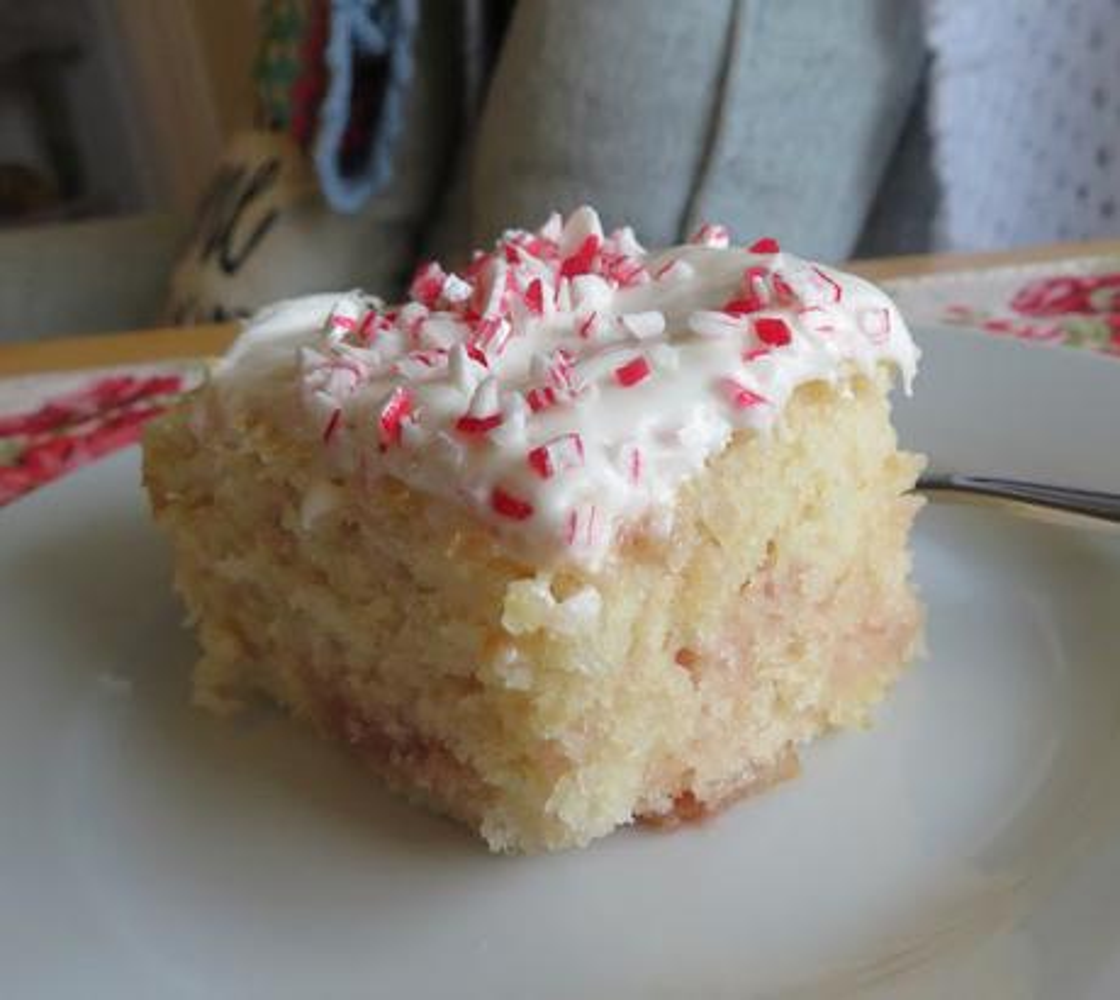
The range from the camera to the white frosting is 23 centimetres.
The range from the camera to pixel (x=230, y=582) is 26 centimetres.
The range from the camera to pixel (x=278, y=633) is 26 centimetres.
The range from the camera to pixel (x=1014, y=553) is 28 centimetres.
The range from the camera to pixel (x=707, y=714) is 24 centimetres.
Measured in 3D, the distance from the white frosting @ (x=561, y=371) to pixel (x=707, y=714) is 4 centimetres.
distance from pixel (x=230, y=582) to pixel (x=278, y=633) is roughly 1 centimetre
